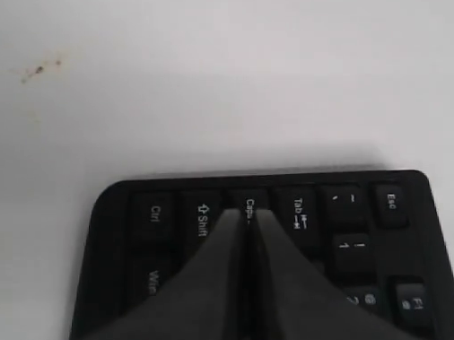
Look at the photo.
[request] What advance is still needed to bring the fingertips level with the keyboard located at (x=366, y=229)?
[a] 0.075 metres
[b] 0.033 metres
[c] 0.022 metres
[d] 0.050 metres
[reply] d
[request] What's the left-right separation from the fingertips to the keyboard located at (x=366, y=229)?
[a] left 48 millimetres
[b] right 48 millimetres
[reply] b
